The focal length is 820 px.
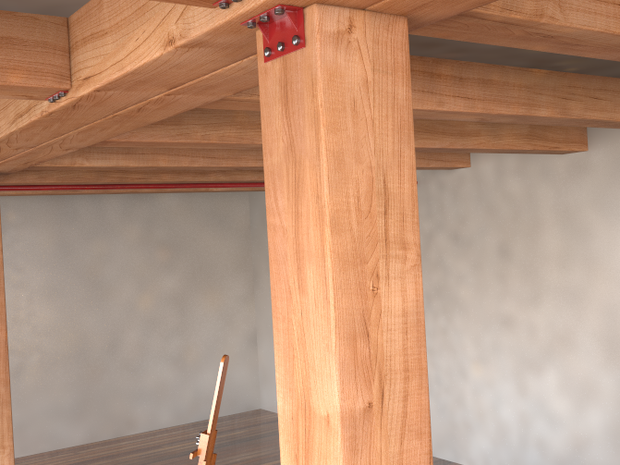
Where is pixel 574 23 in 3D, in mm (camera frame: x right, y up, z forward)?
(819, 648, 2489)

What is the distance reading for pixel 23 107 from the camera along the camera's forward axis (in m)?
3.69

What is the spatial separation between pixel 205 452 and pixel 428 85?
220 centimetres

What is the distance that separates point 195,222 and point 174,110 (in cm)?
831

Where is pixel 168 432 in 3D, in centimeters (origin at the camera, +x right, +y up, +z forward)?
(-188, -267, 1112)

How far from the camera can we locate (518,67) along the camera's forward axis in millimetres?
4469

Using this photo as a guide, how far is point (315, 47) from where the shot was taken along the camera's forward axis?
197cm

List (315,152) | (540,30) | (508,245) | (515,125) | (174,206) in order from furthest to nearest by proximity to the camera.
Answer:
(174,206) > (508,245) > (515,125) > (540,30) > (315,152)

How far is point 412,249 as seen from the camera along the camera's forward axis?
2.10m

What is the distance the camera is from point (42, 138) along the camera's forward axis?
416 cm

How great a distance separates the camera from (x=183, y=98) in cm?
321

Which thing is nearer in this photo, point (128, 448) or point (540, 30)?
point (540, 30)

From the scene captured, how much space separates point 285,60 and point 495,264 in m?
6.33

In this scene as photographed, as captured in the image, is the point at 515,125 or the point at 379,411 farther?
the point at 515,125

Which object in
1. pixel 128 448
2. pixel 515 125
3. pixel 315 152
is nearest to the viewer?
pixel 315 152

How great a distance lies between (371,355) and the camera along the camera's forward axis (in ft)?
6.62

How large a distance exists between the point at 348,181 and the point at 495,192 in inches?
247

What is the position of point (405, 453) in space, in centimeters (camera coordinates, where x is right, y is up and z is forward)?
(24, -56, 206)

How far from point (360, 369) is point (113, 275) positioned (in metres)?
9.47

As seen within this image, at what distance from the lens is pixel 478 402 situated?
27.4 ft

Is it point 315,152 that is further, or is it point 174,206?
point 174,206

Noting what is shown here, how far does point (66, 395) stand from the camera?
420 inches

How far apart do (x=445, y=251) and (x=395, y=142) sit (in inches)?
264
